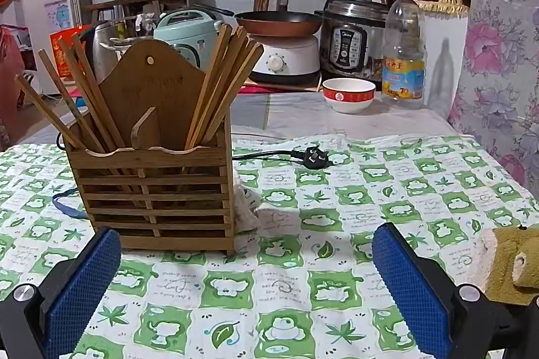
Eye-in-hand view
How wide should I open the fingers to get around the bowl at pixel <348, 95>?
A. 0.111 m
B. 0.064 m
A.
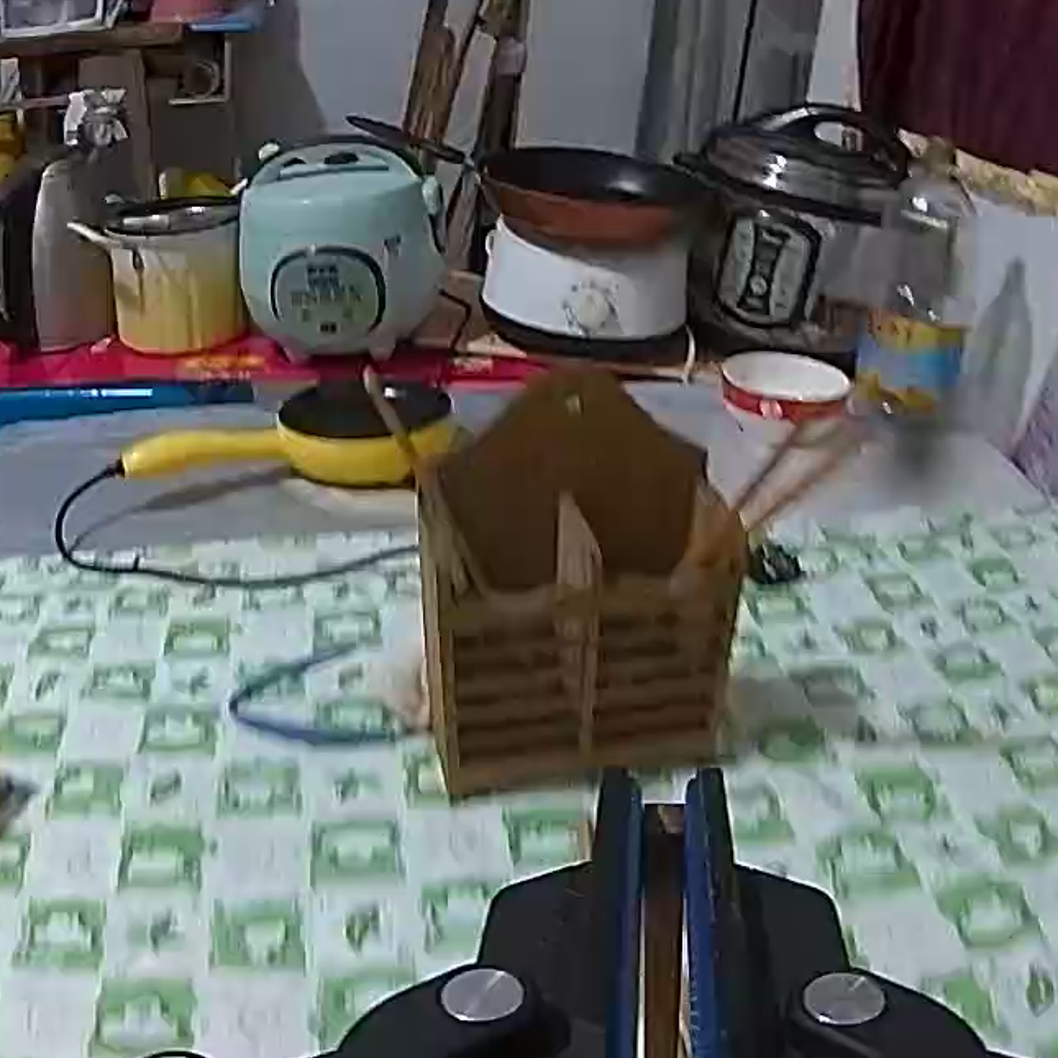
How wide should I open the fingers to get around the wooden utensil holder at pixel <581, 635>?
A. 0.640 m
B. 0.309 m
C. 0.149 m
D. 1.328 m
C.
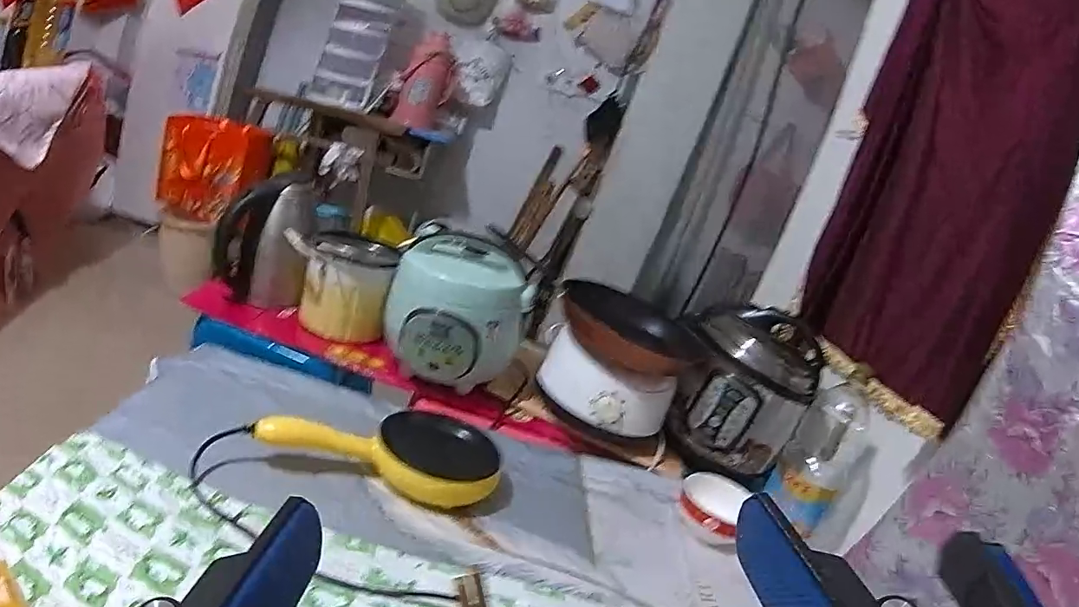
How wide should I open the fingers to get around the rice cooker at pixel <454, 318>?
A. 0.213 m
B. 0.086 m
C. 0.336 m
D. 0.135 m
A.
